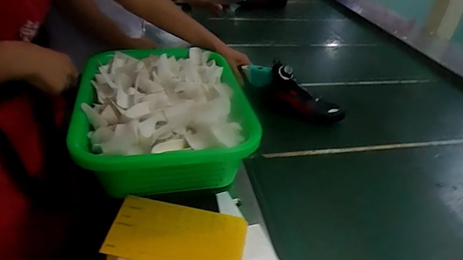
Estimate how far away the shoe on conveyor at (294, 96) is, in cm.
86.2
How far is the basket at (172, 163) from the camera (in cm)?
66.0
